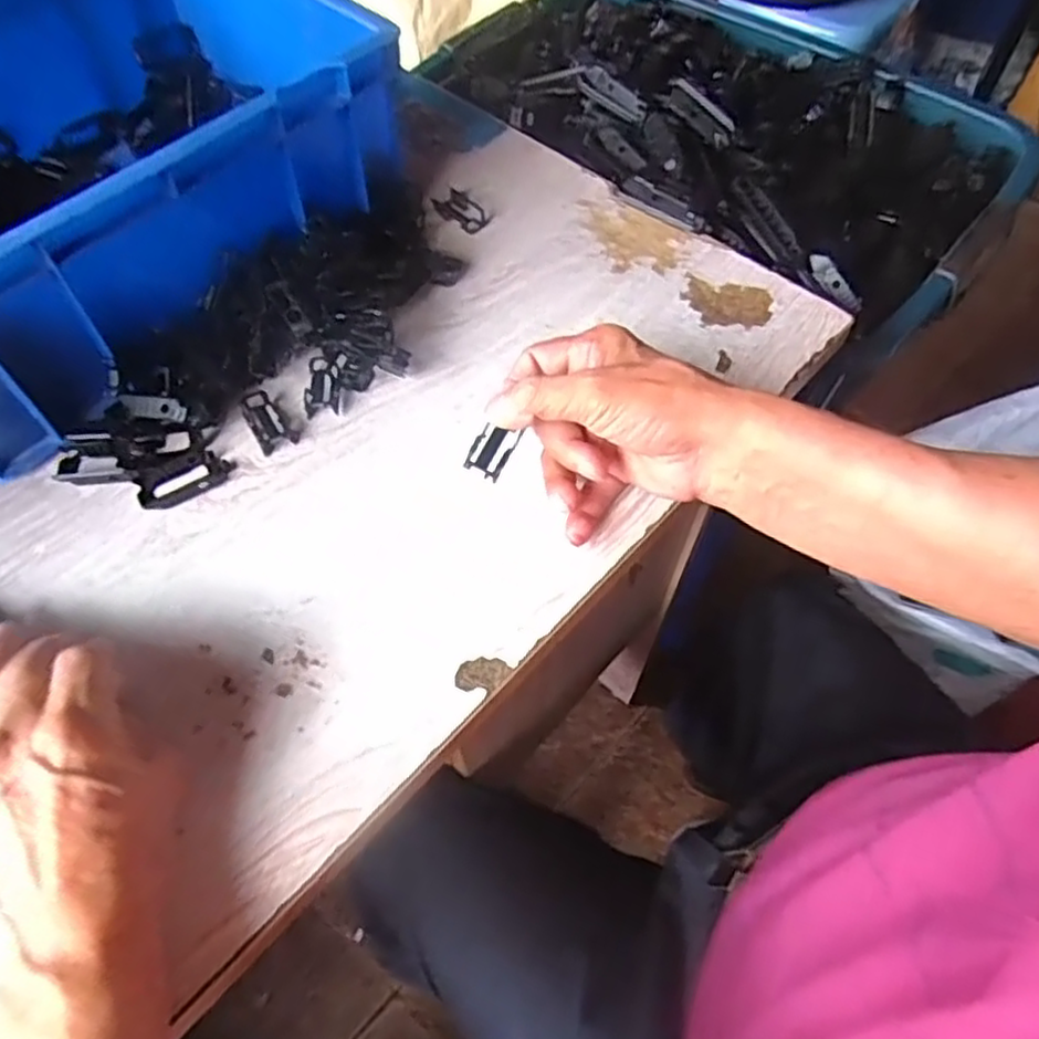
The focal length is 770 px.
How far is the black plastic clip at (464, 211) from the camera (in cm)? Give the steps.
Opposite edges: (448, 188), (486, 226)
Physical span ≈ 3.9 cm
Span in the image = √((486 − 448)² + (226 − 188)²) = 54 px
Depth = focal length × physical span / span in the image = 770 × 3.9 / 54 = 55.6 cm
